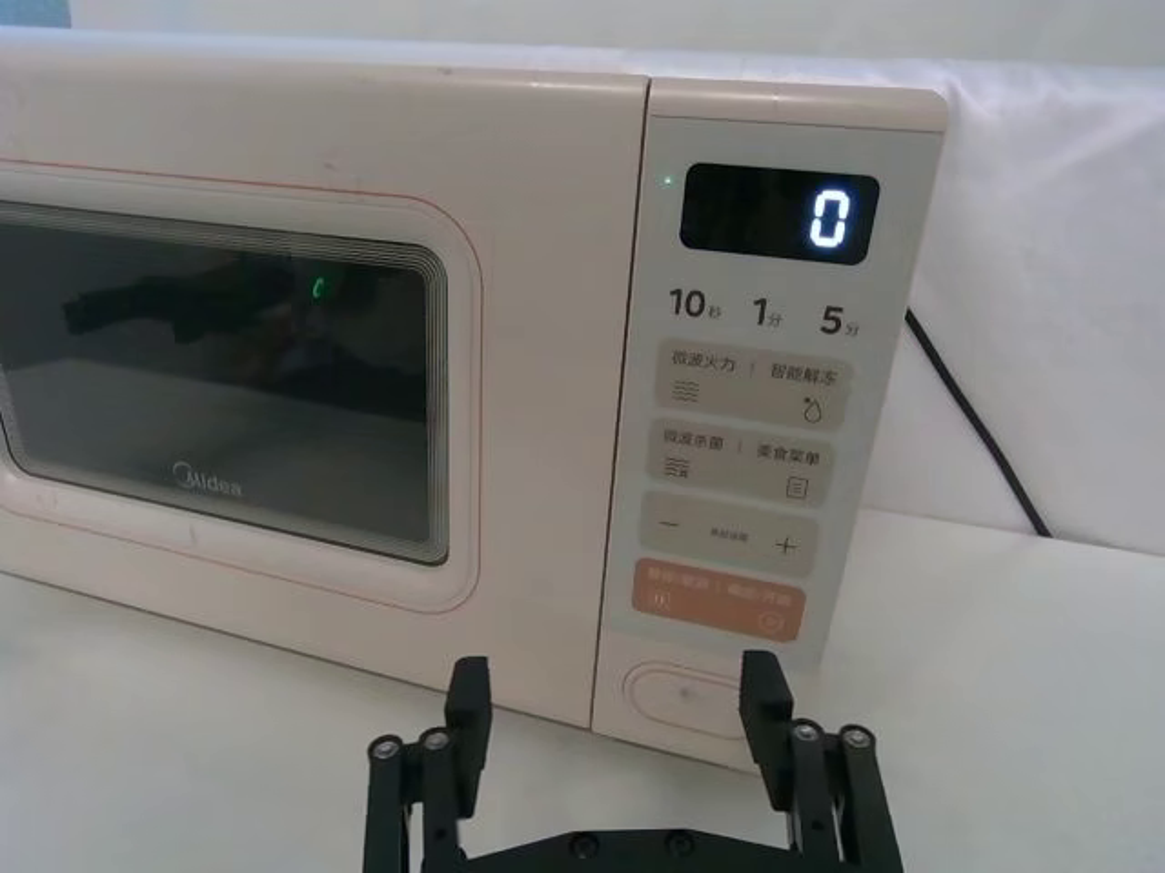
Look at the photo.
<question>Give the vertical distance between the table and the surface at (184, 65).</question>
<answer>roughly 251 mm</answer>
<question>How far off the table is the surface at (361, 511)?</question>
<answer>roughly 92 mm</answer>
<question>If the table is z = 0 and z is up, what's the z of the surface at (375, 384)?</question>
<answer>roughly 148 mm</answer>
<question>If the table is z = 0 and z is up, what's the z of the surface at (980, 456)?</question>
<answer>roughly 50 mm</answer>
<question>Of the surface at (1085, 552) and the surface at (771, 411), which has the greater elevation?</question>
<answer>the surface at (771, 411)</answer>
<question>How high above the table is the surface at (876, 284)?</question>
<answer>roughly 206 mm</answer>
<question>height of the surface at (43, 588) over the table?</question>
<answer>roughly 0 mm</answer>
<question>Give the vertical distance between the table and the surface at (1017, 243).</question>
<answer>roughly 196 mm</answer>
